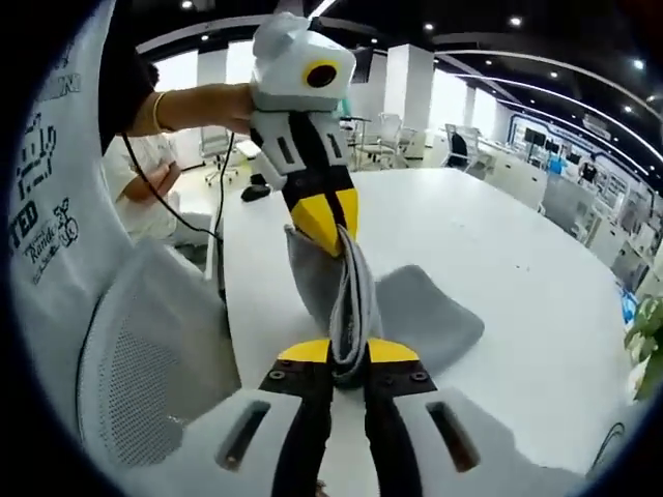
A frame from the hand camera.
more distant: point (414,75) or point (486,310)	Point (414,75)
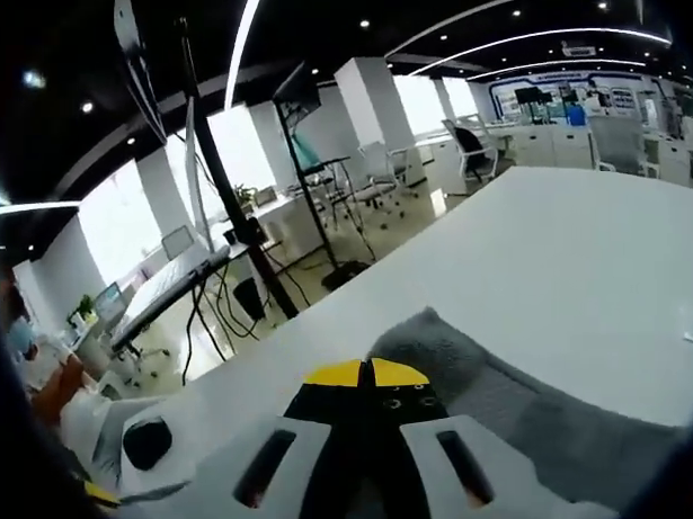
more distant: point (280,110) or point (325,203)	Point (325,203)
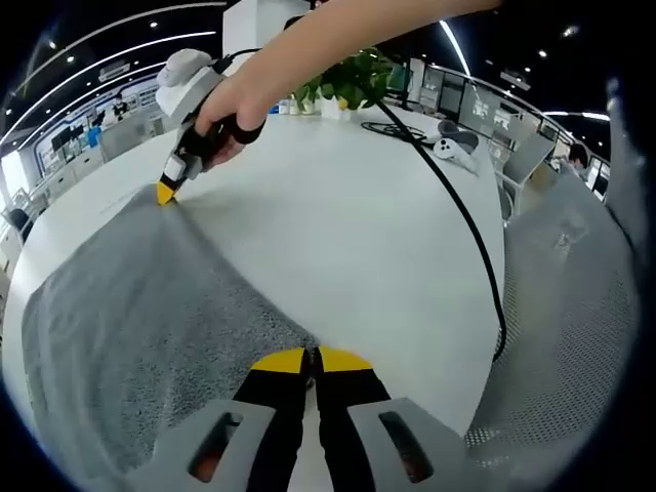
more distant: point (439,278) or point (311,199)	Point (311,199)
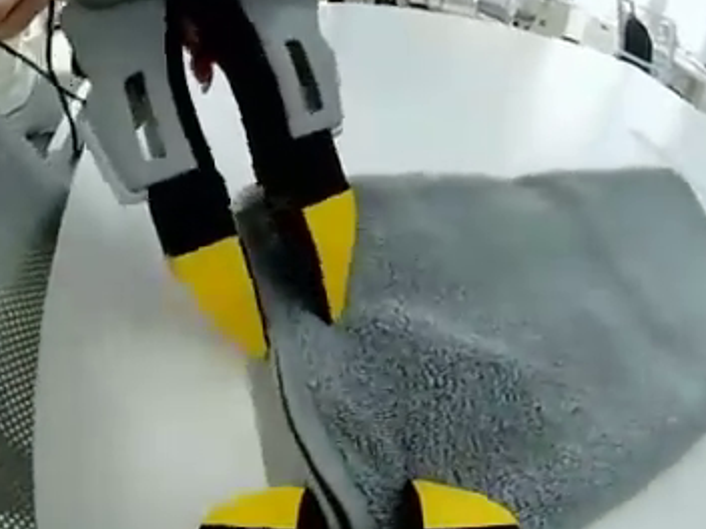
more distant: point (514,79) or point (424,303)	Point (514,79)
